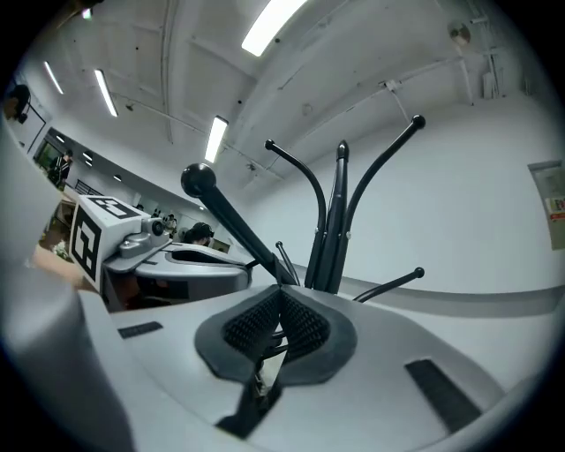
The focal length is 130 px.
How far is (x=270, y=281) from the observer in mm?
1903

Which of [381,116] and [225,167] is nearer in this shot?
[381,116]

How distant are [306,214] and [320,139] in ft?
3.562

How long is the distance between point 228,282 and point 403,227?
1100 millimetres

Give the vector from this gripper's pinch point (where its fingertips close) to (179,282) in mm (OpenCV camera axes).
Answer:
(-76, -3, -19)

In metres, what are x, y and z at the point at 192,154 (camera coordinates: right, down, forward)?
(-2.473, -1.888, 3.100)

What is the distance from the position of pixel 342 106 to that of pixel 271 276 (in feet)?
8.101

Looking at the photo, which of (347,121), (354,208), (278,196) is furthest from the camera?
(278,196)

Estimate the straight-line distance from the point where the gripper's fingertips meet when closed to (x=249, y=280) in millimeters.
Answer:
31

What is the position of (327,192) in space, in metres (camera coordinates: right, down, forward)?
(0.542, -0.344, 1.531)

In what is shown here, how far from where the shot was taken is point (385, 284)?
0.602 ft

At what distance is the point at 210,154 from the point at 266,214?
1564 millimetres

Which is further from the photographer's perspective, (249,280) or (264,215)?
(264,215)

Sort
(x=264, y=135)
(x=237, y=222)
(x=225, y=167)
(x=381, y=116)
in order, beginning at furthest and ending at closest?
(x=225, y=167)
(x=264, y=135)
(x=381, y=116)
(x=237, y=222)

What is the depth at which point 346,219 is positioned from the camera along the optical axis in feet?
0.646

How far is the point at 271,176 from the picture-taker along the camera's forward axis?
2.867m

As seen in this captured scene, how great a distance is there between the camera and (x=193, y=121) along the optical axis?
205.2 cm

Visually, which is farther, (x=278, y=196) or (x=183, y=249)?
(x=278, y=196)

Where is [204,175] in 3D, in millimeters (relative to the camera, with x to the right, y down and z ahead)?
(-45, -27, 69)

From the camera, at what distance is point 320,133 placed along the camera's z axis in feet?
5.148

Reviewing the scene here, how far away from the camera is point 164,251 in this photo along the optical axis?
0.387 ft

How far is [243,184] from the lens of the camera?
3.764 m

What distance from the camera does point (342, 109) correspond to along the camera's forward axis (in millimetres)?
1187

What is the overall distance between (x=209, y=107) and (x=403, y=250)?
124.21 inches

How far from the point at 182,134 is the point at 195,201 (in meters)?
1.733

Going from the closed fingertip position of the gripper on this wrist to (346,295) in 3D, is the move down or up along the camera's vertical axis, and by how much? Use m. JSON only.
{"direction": "down", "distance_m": 0.577}

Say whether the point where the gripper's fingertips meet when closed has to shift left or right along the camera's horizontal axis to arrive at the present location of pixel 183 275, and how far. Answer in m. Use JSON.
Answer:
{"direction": "left", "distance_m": 0.073}
